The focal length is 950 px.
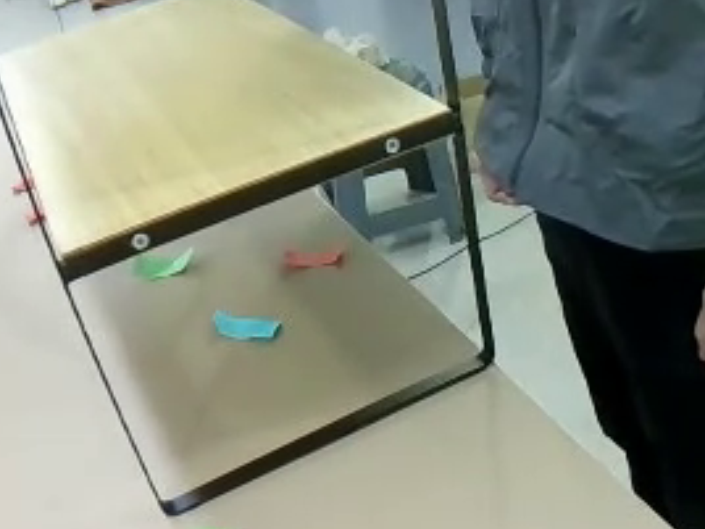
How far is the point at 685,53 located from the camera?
0.574 m

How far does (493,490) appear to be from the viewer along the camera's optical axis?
0.463 m

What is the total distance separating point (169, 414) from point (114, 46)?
0.281 metres

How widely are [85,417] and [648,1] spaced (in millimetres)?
443

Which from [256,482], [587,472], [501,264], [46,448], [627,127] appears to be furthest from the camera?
[501,264]

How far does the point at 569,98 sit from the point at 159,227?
354 millimetres

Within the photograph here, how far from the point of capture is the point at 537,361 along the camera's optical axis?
185.4cm

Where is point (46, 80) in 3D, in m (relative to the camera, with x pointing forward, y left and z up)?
(0.640, 0.219, 0.129)

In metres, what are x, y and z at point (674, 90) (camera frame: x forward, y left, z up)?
(0.588, -0.209, 0.115)

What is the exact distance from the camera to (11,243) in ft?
2.636

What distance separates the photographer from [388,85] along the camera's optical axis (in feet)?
1.648

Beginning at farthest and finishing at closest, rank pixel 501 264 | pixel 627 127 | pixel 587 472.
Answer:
pixel 501 264
pixel 627 127
pixel 587 472

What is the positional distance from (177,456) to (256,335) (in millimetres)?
113

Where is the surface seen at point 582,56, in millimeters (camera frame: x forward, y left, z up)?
(630, -157, 145)

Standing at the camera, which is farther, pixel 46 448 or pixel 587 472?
pixel 46 448

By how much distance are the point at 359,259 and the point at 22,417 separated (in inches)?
10.13

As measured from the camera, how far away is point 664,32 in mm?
574

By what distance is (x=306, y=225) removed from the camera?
2.404 ft

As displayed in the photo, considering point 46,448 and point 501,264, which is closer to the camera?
point 46,448

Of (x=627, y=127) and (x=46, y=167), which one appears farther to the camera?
(x=627, y=127)

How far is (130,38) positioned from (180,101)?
174mm

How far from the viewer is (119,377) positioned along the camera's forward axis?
60.5 cm

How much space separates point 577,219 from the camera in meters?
0.699
